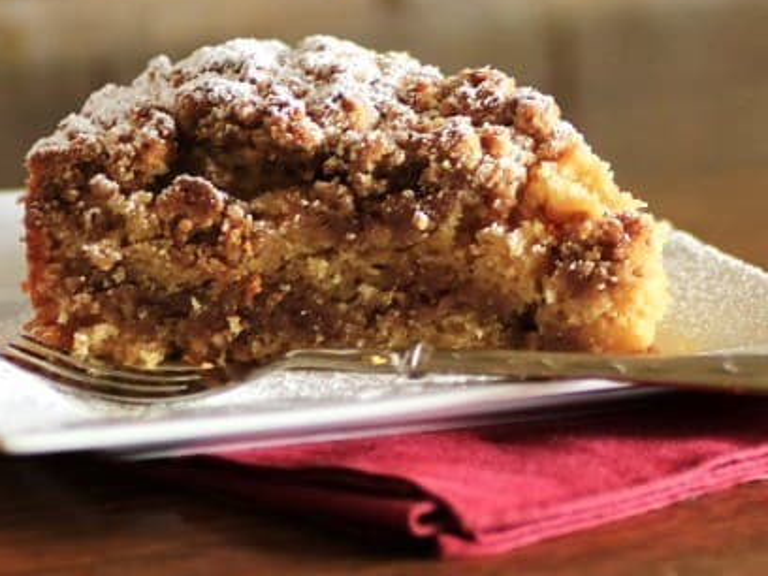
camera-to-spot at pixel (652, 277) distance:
23.9 inches
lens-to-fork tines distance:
23.2 inches
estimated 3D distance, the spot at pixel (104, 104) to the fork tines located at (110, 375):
2.8 inches
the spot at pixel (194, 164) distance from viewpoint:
24.5 inches
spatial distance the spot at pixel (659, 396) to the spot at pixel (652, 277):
1.0 inches
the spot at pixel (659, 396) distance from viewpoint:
23.3 inches
